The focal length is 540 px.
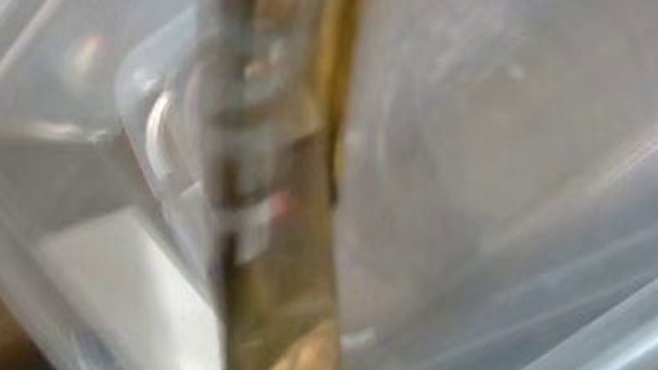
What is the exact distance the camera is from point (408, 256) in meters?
0.239

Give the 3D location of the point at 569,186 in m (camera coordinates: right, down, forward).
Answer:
(0.096, 0.001, 0.224)

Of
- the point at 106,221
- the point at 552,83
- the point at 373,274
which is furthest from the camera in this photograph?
the point at 106,221

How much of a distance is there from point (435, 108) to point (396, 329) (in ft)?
0.321

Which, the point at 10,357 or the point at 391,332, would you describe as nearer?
the point at 391,332

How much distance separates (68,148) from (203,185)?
0.266 feet

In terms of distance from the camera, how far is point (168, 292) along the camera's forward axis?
0.263 meters

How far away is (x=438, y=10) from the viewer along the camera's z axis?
0.229 metres

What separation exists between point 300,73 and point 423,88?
0.175 ft

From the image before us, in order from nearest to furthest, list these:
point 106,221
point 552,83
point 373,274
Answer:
point 552,83, point 373,274, point 106,221

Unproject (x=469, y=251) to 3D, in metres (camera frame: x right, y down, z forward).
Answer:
(0.059, 0.028, 0.234)

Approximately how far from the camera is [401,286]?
24.0cm

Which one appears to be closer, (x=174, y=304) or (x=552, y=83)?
(x=552, y=83)

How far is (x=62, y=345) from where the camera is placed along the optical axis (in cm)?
27.9

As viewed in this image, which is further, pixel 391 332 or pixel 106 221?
pixel 106 221

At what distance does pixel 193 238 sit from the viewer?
259mm

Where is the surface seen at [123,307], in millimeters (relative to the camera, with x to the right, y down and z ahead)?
(-107, 64, 269)

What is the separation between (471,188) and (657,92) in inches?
3.00

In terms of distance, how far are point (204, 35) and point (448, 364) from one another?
0.607 ft

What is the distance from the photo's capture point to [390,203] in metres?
0.239

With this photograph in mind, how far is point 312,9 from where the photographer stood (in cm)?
23.8

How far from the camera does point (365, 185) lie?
0.241 meters

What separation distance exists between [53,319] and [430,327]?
0.658 feet
